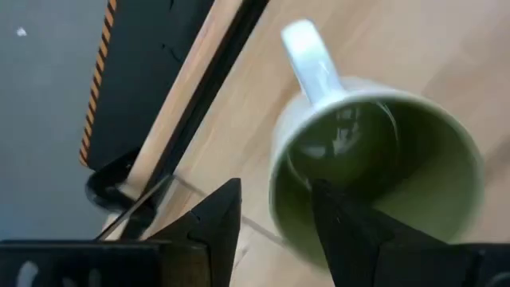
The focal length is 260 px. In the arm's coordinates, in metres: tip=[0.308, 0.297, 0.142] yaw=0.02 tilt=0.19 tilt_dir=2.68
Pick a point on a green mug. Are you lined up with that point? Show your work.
Green mug: pixel (365, 136)
Going straight down, the gripper lands at: (290, 138)
Error right in the image ≈ 0.053 m
Error up in the image ≈ 0.005 m
Image right, in the arm's axes = (cos(yaw), sin(yaw)) = (cos(0.02), sin(0.02)) = (1.000, 0.020)
Image up, in the arm's axes = (-sin(yaw), cos(yaw)) = (-0.020, 1.000)
Move = error right × image right + error up × image up = 0.053 × (1.000, 0.020) + 0.005 × (-0.020, 1.000) = (0.053, 0.006) m
Goal = tip + move = (0.308, 0.297) + (0.053, 0.006) = (0.361, 0.303) m
Length of the move = √(0.053² + 0.006²) = 0.053 m
Lined up (within 0.02 m)? 0.053 ≥ 0.02, so no
